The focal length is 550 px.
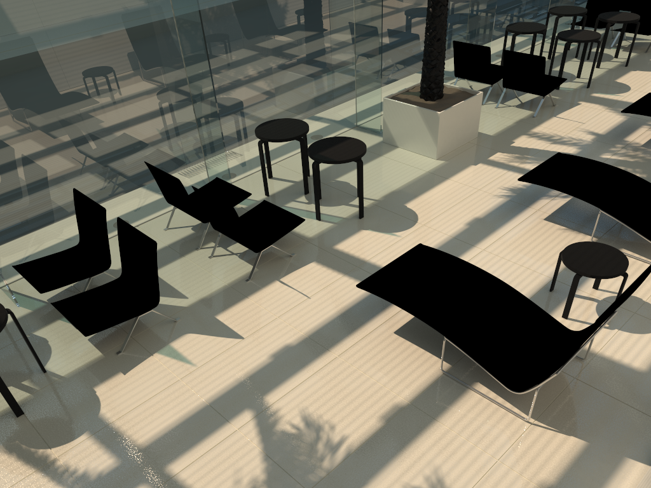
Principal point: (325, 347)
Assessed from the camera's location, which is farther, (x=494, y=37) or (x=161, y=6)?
(x=494, y=37)

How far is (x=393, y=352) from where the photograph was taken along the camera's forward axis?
16.2 ft

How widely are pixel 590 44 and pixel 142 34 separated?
958cm

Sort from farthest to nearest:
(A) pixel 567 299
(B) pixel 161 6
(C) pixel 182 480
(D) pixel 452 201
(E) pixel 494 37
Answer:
(E) pixel 494 37 → (D) pixel 452 201 → (B) pixel 161 6 → (A) pixel 567 299 → (C) pixel 182 480

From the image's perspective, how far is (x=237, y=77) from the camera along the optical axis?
6.91 meters

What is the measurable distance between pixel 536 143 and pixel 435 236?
9.62 ft

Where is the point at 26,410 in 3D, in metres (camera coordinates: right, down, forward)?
(-2.53, 0.53, 4.68)

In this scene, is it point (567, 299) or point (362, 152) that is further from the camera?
point (362, 152)

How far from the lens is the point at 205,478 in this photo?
4068mm

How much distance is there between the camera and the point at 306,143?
7294 millimetres

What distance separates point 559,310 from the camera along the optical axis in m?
5.24

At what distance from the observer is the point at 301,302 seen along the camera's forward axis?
555 centimetres

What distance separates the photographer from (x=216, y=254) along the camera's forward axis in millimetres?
6294

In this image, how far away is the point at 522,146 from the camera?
7.93 m

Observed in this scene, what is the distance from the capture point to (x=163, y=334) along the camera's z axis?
5310 millimetres

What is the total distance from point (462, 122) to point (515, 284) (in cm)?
336

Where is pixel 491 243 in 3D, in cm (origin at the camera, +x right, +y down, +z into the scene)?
(183, -115, 614)

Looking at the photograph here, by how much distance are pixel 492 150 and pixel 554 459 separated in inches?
210

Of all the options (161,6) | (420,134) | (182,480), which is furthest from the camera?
(420,134)

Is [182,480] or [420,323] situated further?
[420,323]

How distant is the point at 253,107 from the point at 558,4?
7.64 m

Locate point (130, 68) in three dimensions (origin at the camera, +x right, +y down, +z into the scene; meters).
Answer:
(-2.10, -2.99, 5.95)

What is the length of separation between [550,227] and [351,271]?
93.6 inches
